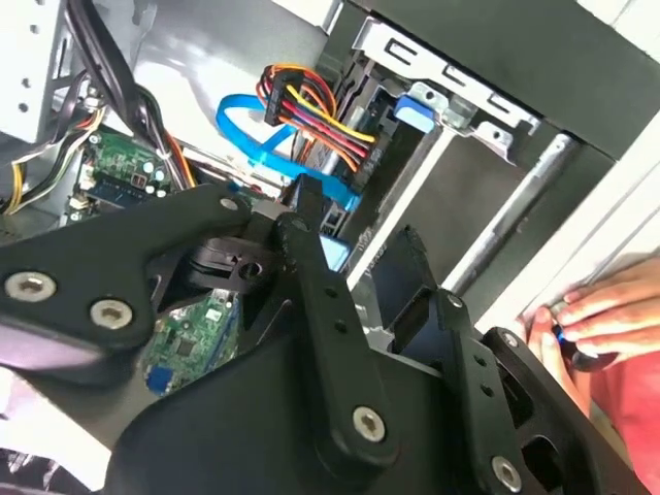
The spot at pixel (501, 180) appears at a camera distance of 21.2 cm.
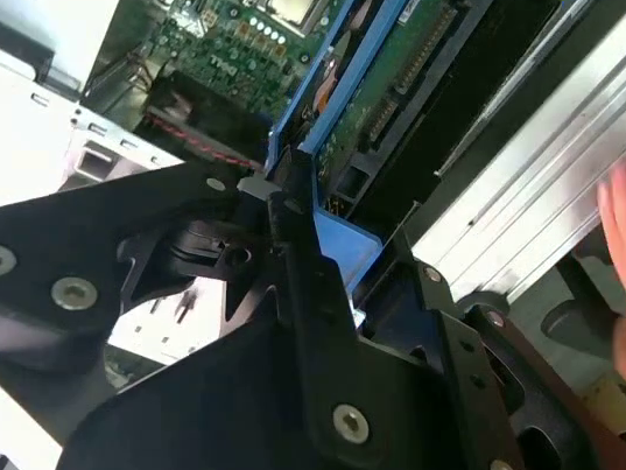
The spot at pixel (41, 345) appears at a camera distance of 6.5 cm.
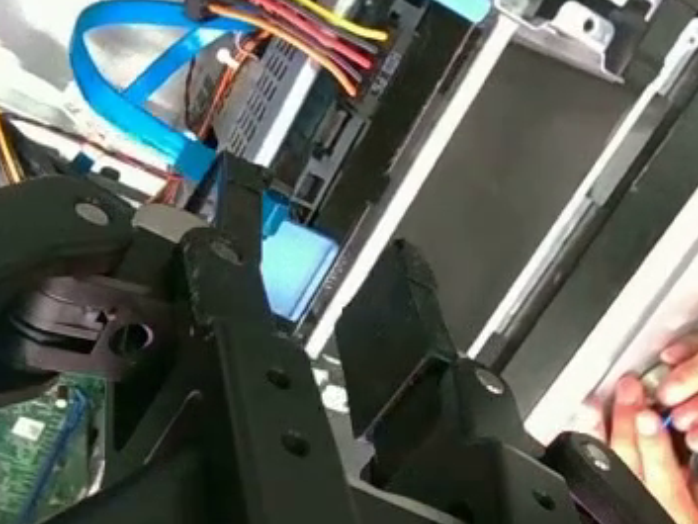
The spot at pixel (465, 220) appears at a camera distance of 30.1 cm.
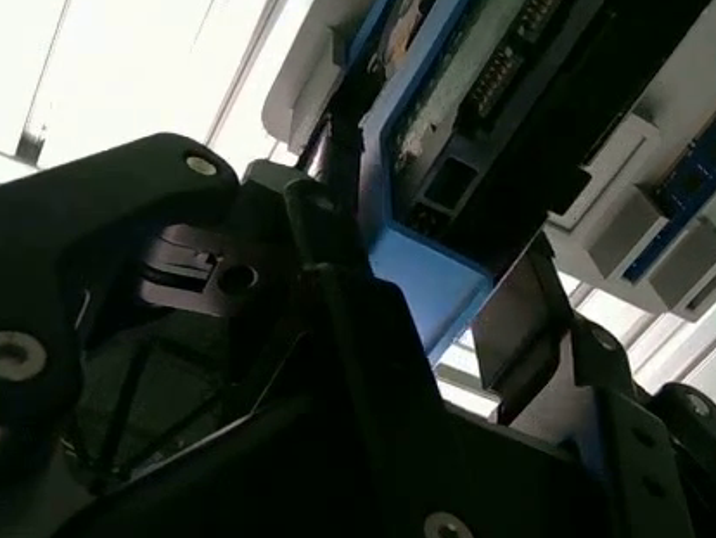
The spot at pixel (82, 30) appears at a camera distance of 24.2 cm.
